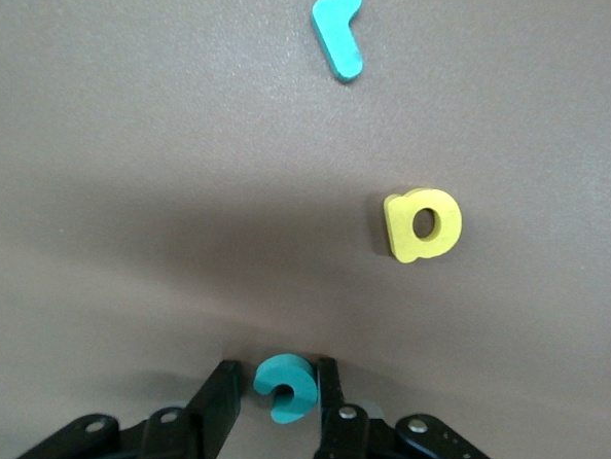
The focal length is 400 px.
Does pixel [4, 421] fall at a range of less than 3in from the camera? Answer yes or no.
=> No
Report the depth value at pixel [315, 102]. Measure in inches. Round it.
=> Approximately 5in.
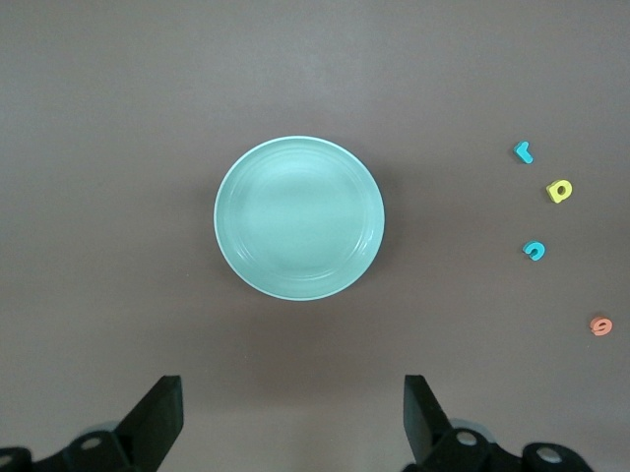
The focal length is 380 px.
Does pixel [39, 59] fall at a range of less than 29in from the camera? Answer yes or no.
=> Yes
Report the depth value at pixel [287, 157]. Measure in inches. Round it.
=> Approximately 17in.
